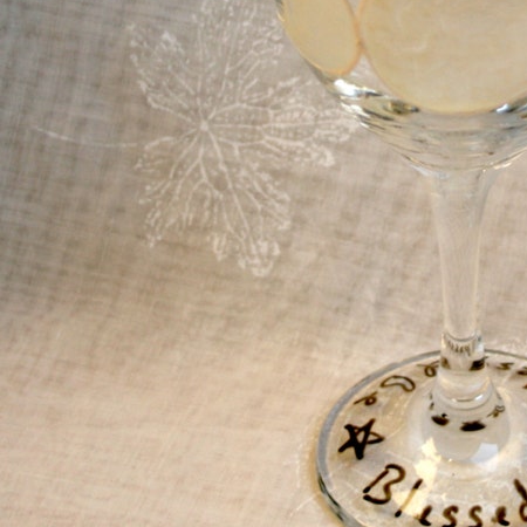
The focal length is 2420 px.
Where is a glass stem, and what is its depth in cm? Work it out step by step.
Position in the image: (462, 291)
Edge pixels: (459, 171), (464, 415)
Apparent span = sqrt((464 - 459)^2 + (415 - 171)^2) = 244 px
Actual span: about 5.3 cm
Distance from the camera = focal length * actual span / apparent span = 2420 * 5.3 / 244 = 52.6 cm
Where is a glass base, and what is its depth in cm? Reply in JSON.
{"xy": [469, 465], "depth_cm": 52.6}
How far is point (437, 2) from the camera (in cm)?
43.8
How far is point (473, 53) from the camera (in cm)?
43.9
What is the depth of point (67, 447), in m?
0.54
